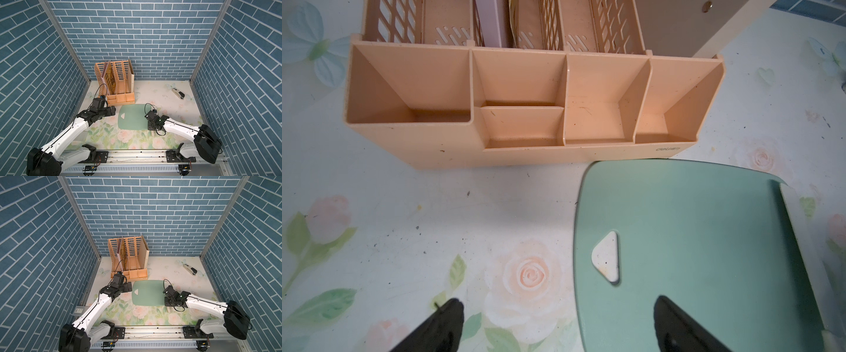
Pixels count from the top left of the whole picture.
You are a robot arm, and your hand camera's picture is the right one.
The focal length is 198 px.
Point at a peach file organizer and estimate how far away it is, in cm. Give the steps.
Pixel: (439, 146)
Endpoints: (346, 84), (720, 84)
Size in pixels = 720 - 346 = 374 px
True size ~ 32.9 cm
Distance = focal length * true size / size in pixels = 198 * 32.9 / 374 = 17.4 cm
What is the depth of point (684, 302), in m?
0.24
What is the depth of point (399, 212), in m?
0.21
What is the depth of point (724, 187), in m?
0.28
